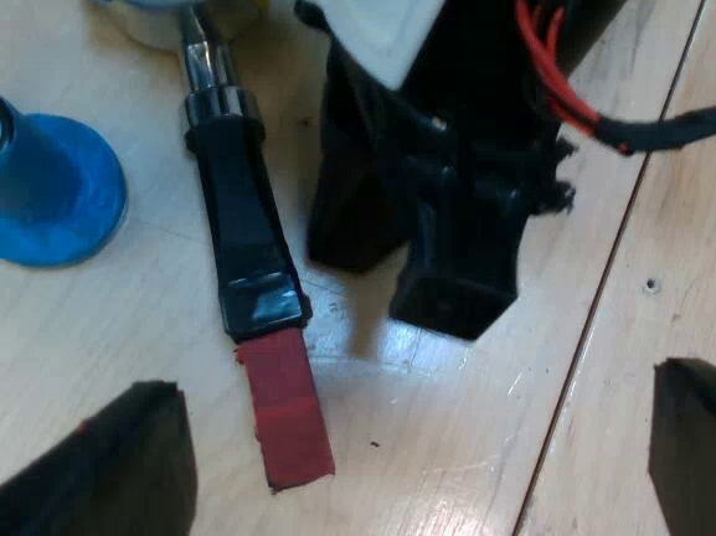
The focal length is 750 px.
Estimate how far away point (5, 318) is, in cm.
24.7
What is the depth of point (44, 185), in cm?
21.7
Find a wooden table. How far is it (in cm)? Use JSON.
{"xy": [707, 262], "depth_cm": 28.3}
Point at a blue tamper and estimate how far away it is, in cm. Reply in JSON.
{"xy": [49, 187], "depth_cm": 22.0}
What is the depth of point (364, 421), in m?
0.257
